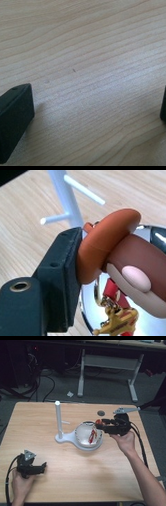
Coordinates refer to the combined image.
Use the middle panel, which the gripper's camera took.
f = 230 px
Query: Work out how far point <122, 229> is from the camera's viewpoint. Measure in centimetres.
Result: 9.3 centimetres
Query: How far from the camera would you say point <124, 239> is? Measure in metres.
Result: 0.097 metres
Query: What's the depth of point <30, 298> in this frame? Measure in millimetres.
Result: 67 millimetres
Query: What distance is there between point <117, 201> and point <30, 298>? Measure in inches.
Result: 14.7 inches
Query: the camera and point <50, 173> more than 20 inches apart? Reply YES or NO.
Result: NO
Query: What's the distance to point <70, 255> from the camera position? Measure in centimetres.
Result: 8.8 centimetres
